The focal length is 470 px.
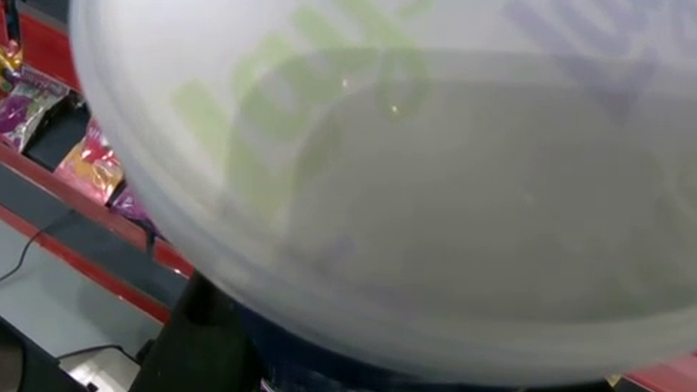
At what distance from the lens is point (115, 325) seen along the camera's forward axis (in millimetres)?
1071

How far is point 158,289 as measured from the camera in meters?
1.034

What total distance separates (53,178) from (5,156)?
4.70 inches

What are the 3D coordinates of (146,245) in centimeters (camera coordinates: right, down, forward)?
(-31.6, 7.8, 71.1)

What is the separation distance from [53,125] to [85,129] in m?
0.055

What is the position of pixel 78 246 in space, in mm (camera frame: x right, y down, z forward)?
(-639, 121, 1057)

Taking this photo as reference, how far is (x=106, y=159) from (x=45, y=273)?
1.913 ft

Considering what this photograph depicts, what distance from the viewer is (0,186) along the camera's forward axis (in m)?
1.107

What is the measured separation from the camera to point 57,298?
3.559ft

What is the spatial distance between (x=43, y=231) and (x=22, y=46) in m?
0.886

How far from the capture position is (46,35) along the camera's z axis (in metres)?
0.335

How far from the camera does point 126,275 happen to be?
1.041 m

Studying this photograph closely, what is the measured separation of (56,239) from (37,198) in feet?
0.428

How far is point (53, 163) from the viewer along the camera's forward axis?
28.88 inches

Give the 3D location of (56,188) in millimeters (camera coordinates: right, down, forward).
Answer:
(-484, -13, 741)

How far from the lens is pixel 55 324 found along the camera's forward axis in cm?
106.3

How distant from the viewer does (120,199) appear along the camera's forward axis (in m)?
0.705
